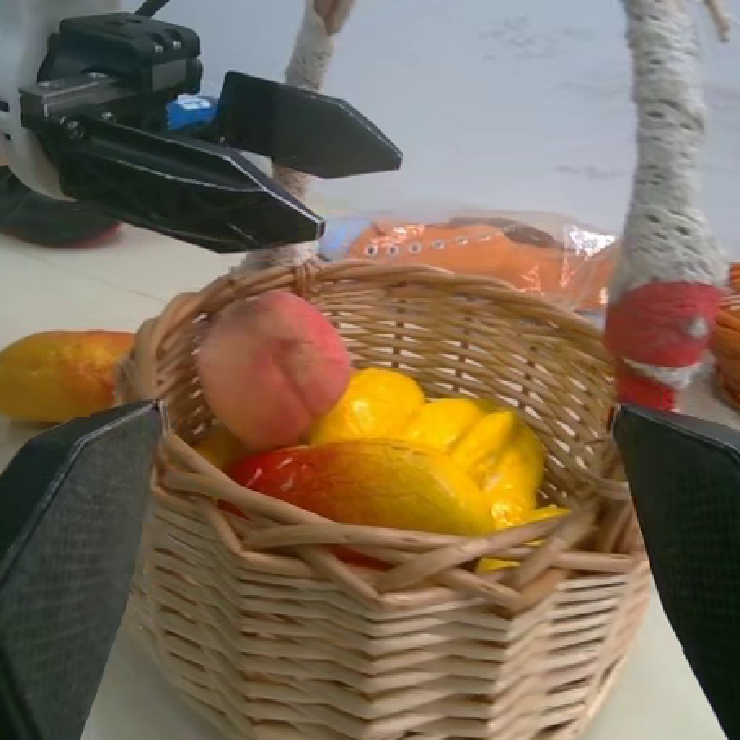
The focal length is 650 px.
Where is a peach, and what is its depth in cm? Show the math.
Location: (273, 369)
Edge pixels: (211, 407), (334, 328)
Span in the image = √((334 - 211)² + (407 - 328)²) = 146 px
Real span ≈ 6.1 cm
Distance = focal length · real span / span in the image = 650 · 6.1 / 146 = 27.2 cm
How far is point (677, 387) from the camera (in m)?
0.146
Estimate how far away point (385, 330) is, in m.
0.327
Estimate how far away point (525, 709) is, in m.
0.176
